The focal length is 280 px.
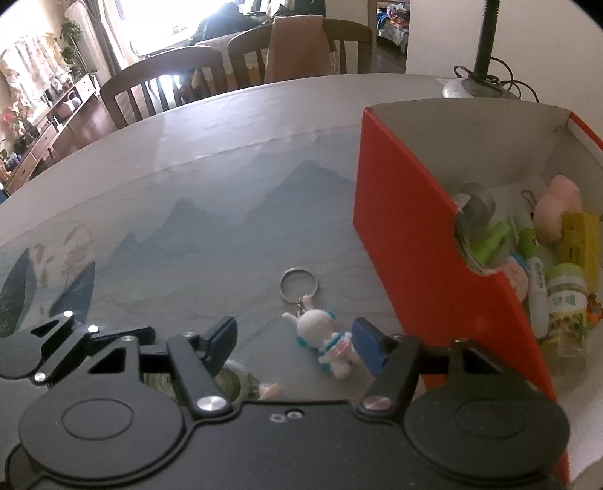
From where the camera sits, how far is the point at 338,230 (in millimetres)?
225

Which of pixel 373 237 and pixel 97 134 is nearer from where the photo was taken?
pixel 373 237

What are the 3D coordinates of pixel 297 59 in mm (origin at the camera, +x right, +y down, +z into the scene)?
(6, -589, 688)

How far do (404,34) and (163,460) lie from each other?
129.10 inches

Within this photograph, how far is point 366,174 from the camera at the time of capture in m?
0.167

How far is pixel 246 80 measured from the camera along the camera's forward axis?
0.724m

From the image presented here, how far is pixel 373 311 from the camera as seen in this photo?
0.186 m

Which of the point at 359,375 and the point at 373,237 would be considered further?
the point at 373,237

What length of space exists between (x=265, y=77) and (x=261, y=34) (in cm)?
14.4

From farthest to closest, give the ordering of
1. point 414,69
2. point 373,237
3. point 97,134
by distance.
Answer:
point 97,134 → point 414,69 → point 373,237

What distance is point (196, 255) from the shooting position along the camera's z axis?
227mm

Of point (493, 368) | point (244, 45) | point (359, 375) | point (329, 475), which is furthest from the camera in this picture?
point (244, 45)

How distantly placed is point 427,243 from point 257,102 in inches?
13.63

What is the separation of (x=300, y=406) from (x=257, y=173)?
0.819 feet

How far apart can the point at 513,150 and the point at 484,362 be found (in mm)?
230

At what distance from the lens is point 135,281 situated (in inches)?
8.63

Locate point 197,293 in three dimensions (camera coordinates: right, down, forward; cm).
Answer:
(-7.5, 2.8, 20.7)

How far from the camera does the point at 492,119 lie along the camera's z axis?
0.160m

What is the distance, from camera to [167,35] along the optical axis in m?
2.473

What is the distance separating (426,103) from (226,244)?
0.605 feet

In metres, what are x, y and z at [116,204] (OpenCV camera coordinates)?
(-0.210, -0.061, 0.279)

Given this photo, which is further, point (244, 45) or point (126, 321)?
point (244, 45)

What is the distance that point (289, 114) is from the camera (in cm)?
33.4
